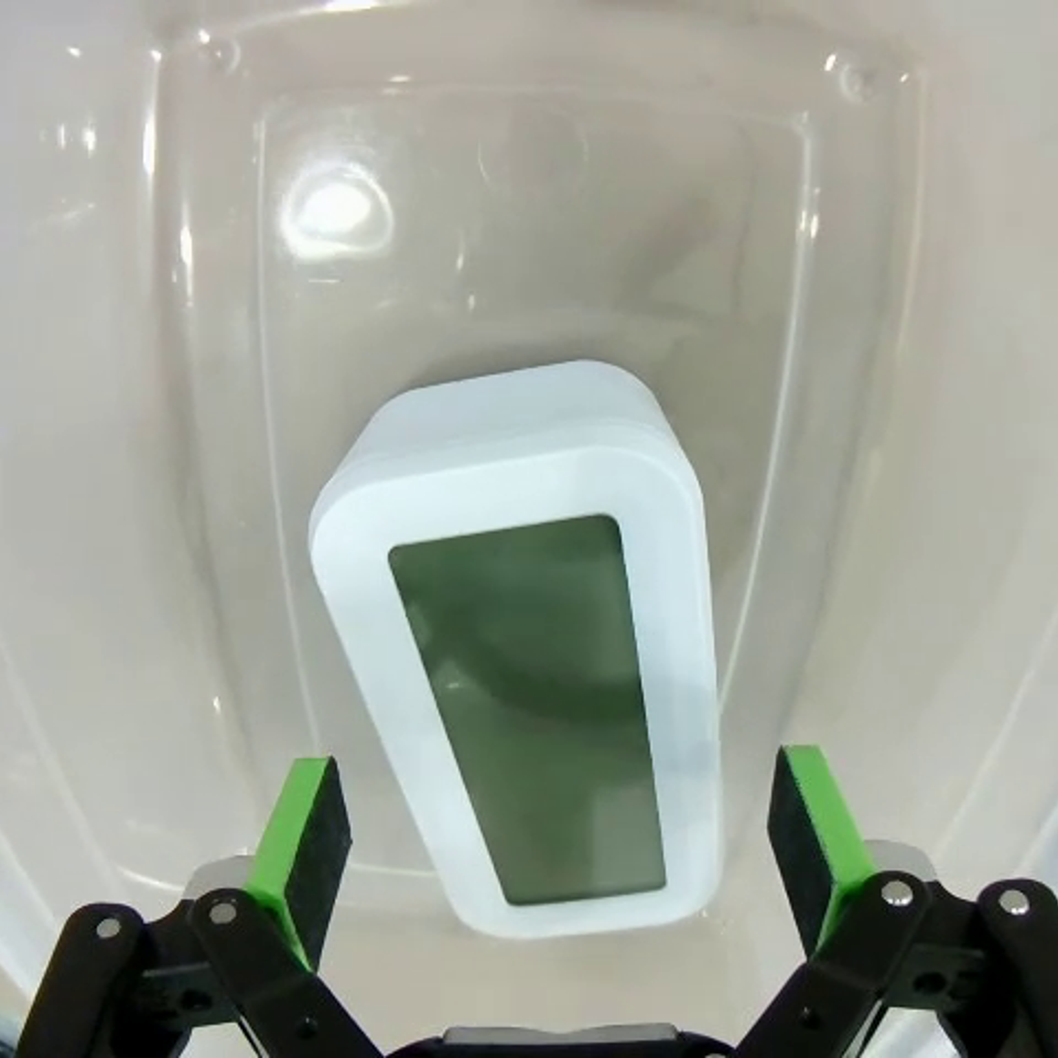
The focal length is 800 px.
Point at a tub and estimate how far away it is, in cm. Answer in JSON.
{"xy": [988, 662], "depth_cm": 19.8}
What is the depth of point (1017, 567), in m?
0.186
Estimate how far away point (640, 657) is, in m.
0.148
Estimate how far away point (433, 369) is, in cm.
17.0
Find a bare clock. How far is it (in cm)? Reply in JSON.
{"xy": [521, 651], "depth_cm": 14.7}
